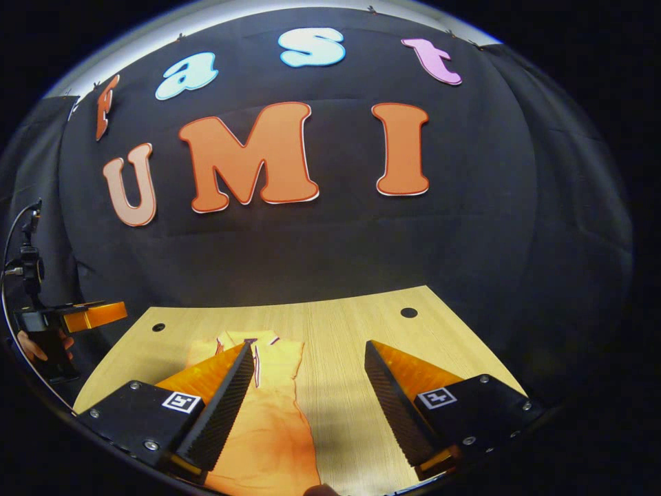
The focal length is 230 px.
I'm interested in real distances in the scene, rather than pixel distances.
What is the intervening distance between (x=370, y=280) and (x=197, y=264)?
55.9 centimetres

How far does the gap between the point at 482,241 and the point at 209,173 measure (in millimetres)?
900

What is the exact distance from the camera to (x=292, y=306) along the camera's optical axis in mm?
694

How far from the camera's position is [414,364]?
106 millimetres

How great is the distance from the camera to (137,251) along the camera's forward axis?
0.536m

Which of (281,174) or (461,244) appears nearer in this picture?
(281,174)

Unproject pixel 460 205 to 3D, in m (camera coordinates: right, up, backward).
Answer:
(0.415, 0.151, -0.598)

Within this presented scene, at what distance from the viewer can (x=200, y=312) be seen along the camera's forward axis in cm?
64.2

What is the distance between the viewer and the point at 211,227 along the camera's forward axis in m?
0.556

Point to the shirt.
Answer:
(267,428)

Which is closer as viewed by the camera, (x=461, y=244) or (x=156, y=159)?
(x=156, y=159)

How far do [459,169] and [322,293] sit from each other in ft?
2.041

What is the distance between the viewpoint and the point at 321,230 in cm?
60.0

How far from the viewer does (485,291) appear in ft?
2.423

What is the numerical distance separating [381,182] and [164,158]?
60.6 centimetres

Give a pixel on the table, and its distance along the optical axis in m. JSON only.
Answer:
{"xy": [357, 331], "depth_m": 0.554}

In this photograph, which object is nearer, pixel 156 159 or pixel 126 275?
pixel 156 159

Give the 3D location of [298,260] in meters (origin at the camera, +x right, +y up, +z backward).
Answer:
(-0.093, -0.040, -0.636)

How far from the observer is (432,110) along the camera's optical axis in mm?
447
